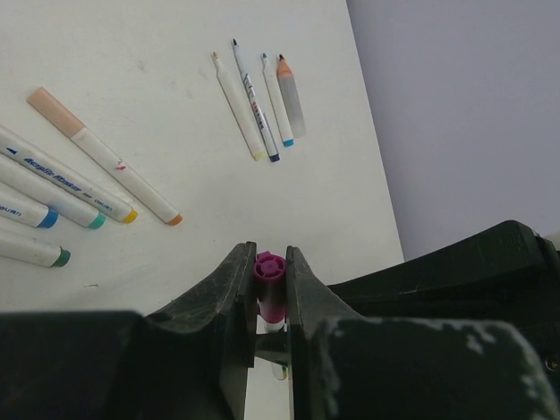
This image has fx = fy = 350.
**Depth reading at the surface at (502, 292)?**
145 millimetres

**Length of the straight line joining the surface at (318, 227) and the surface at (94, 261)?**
289 millimetres

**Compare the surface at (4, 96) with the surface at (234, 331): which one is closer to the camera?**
the surface at (234, 331)

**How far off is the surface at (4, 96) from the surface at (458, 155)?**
677 millimetres

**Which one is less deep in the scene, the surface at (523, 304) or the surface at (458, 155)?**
the surface at (523, 304)

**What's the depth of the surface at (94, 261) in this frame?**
221 millimetres

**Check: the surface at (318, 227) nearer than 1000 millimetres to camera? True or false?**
true

